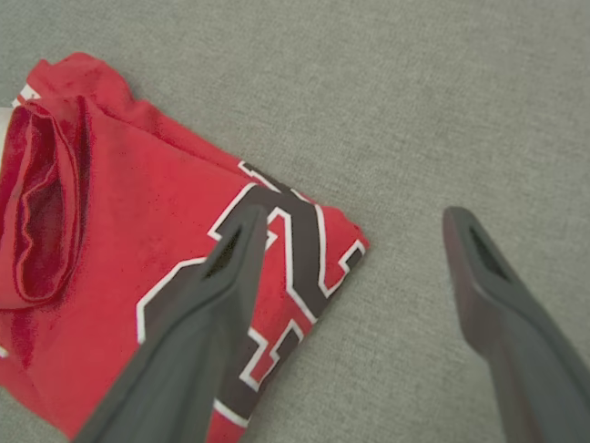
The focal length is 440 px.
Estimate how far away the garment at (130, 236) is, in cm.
21.9
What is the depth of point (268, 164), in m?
0.242
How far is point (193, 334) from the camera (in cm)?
7.2
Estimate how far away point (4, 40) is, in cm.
31.4
